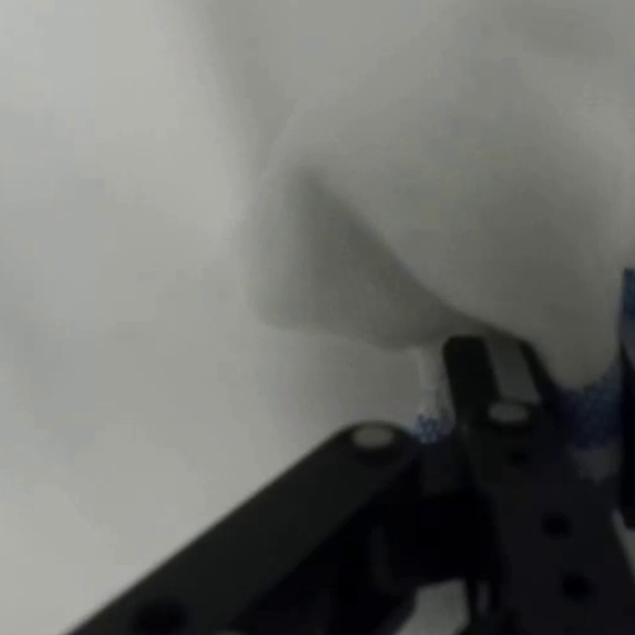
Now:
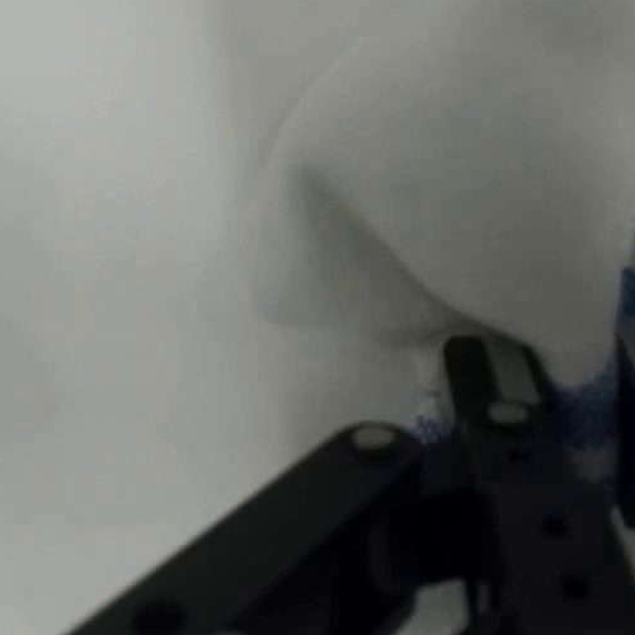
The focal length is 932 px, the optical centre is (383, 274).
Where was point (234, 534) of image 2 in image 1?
on the gripper
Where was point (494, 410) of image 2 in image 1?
on the gripper
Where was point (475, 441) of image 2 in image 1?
on the gripper
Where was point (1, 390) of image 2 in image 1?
out of view
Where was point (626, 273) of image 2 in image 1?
moved
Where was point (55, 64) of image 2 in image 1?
hidden
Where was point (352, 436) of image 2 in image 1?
on the gripper
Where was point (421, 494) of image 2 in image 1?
on the gripper
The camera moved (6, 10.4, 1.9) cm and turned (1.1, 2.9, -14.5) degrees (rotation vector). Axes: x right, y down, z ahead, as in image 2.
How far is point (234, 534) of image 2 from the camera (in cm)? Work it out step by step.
Match in image 1: it moves with the camera, so can't triangulate
Depth by eye: about 10.1 cm
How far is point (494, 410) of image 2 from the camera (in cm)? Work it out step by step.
Match in image 1: it moves with the camera, so can't triangulate
Depth by eye: about 13.0 cm
